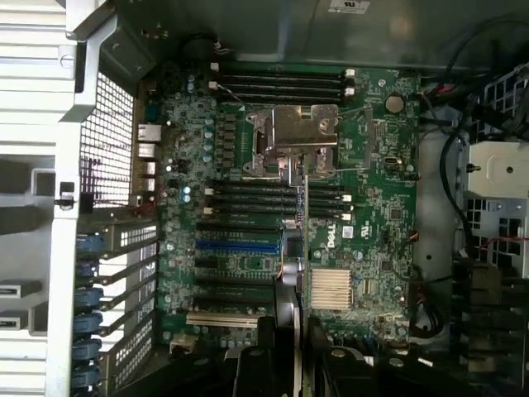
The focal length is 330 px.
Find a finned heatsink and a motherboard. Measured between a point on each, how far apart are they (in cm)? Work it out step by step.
Finned heatsink: pixel (331, 289), depth ≈ 35.9 cm
Motherboard: pixel (373, 165), depth ≈ 36.2 cm
Offset in the image plane ≈ 14.6 cm
Depth offset = 36.2 − 35.9 = 0.3 cm
Total distance = √(offset in the image plane² + depth offset²) = √(14.6² + 0.3²) = 14.6 cm
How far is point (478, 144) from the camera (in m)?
0.303
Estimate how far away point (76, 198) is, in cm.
21.6
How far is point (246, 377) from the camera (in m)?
0.082
